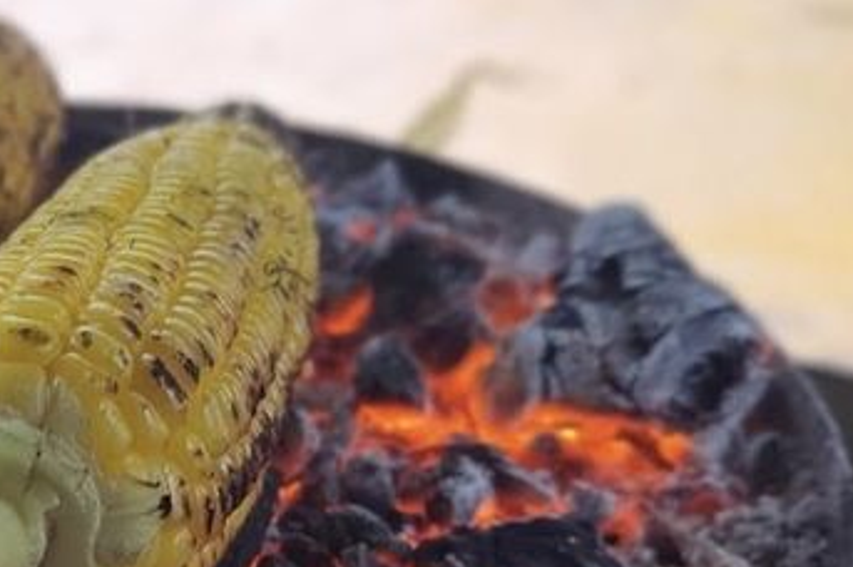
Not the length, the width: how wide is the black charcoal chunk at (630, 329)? 5.6 cm
